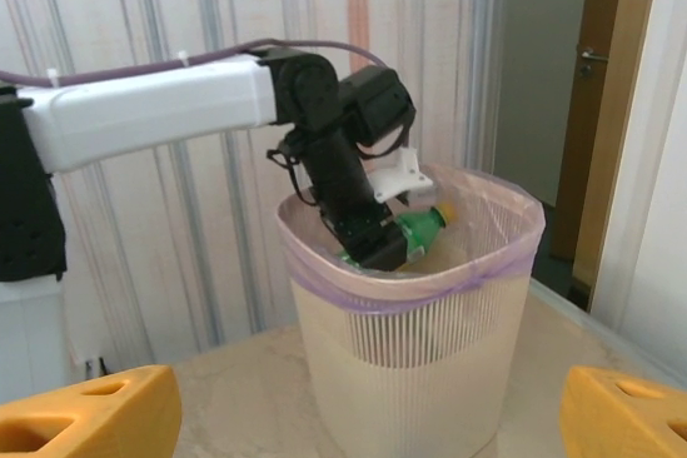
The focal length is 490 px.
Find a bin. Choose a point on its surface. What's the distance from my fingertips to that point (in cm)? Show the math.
Where the fingertips would meet: at (369, 388), depth ≈ 9.4 cm
Bin: at (409, 351), depth ≈ 45.1 cm
Forward = object depth - fingertip depth = 45.1 - 9.4 = 35.7 cm
Right of the fingertips ≈ 3.9 cm
Down from the fingertips ≈ 9.4 cm
Total distance = √(forward² + right² + down²) = √(35.7² + 3.9² + 9.4²) = 37.1 cm
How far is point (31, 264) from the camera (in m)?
0.34
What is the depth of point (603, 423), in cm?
7.8
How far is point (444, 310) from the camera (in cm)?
43.2
